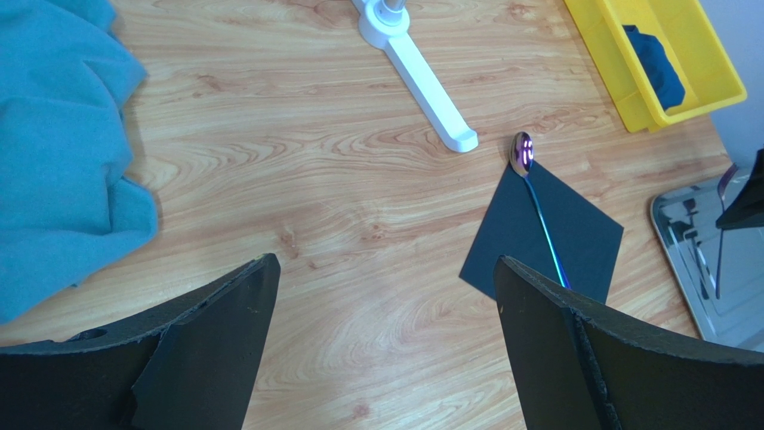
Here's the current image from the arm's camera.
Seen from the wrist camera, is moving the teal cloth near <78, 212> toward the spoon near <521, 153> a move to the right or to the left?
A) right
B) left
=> A) right
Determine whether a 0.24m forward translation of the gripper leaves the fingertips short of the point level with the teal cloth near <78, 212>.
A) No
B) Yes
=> A) No
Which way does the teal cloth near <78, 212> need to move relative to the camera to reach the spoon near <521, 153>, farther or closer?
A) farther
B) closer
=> A) farther
